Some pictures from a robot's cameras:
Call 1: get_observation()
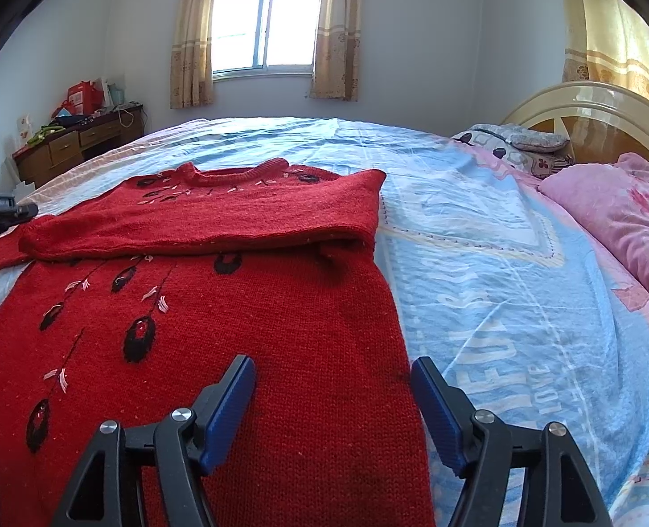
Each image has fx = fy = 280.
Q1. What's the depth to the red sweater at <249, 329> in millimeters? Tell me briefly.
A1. Depth: 129 mm.

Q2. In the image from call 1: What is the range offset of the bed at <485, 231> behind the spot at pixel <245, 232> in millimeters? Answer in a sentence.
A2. That's about 79 mm.

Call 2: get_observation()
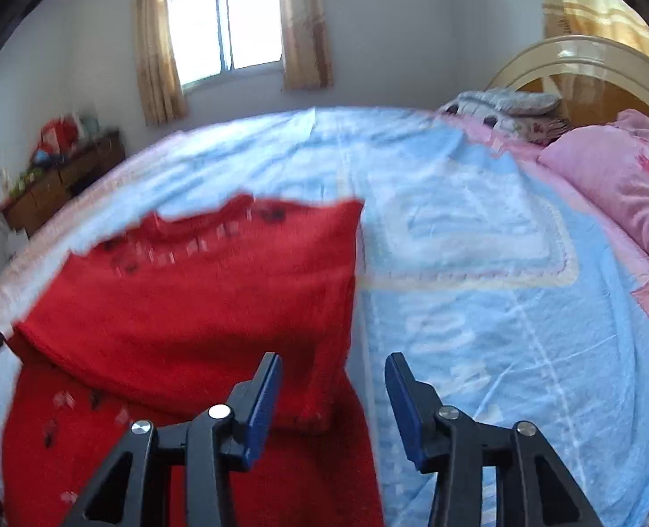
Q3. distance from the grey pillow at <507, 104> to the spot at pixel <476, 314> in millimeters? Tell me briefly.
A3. roughly 993 mm

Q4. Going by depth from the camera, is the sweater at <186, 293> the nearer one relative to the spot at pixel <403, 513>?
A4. No

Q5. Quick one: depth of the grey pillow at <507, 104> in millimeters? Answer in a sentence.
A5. That's 702 mm.

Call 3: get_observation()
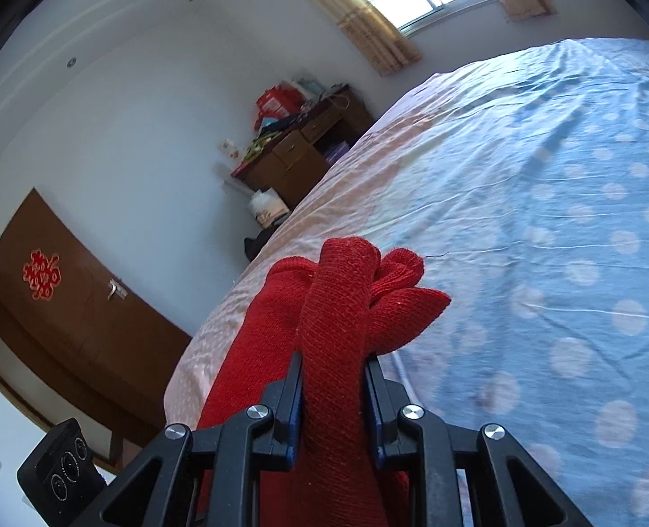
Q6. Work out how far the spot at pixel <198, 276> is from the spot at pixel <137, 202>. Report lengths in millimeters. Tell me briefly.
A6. About 714 mm.

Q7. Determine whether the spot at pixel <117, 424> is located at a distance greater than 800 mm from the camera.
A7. Yes

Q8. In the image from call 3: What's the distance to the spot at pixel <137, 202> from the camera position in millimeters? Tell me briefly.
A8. Roughly 1545 mm.

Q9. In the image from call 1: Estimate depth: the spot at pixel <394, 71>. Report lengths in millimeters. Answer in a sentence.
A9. I'd say 1581 mm.

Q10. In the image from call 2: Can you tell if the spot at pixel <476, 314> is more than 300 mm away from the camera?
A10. No

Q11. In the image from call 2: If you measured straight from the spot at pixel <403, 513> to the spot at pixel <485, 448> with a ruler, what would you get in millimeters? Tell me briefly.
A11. Just about 65 mm.

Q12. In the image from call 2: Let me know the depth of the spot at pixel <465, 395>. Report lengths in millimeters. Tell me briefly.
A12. Close to 124 mm.

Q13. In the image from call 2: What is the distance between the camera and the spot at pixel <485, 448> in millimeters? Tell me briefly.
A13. Looks like 55 mm.

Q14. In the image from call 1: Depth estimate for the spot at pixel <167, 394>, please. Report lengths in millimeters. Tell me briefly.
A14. Maybe 95 mm.

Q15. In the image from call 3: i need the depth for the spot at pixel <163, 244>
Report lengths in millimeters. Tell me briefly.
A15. Roughly 1654 mm.

